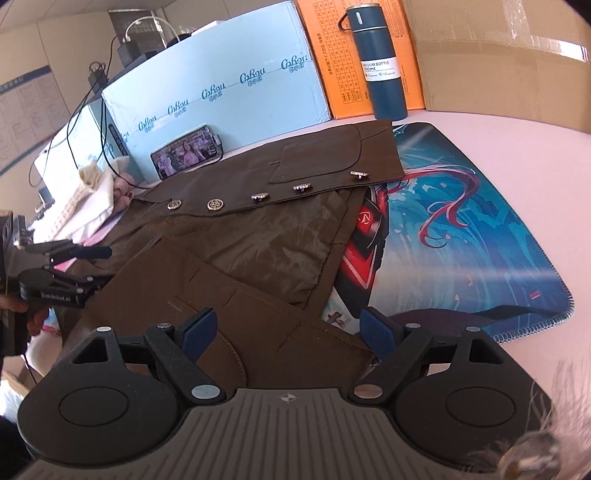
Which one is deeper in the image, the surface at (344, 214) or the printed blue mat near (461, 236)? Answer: the surface at (344, 214)
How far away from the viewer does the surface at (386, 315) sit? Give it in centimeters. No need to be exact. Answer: 16 cm
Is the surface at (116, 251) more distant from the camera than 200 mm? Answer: yes
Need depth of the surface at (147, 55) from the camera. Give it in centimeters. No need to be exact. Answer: 47 cm
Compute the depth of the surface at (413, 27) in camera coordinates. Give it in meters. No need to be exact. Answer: 0.34 m
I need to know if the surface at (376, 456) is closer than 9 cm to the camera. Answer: yes
